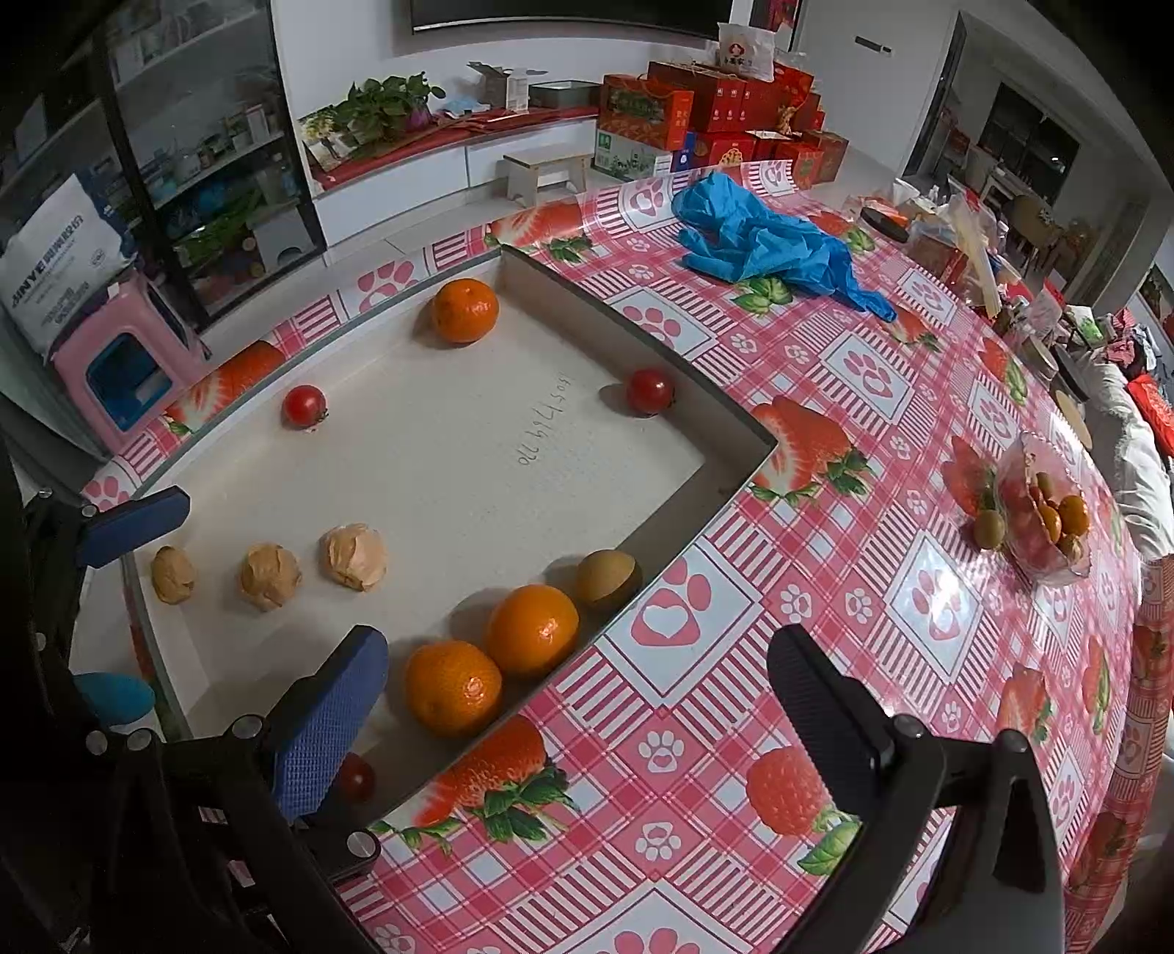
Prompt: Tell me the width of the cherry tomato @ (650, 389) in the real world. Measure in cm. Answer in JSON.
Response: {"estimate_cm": 2.5}

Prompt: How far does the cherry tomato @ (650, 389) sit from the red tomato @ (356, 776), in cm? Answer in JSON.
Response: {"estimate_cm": 21.9}

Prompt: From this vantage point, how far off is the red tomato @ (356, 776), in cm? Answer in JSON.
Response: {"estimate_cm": 13.2}

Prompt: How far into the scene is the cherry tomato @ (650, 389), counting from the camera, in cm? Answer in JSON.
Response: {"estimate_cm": 22.1}

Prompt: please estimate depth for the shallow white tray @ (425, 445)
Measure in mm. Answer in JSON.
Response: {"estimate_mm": 218}

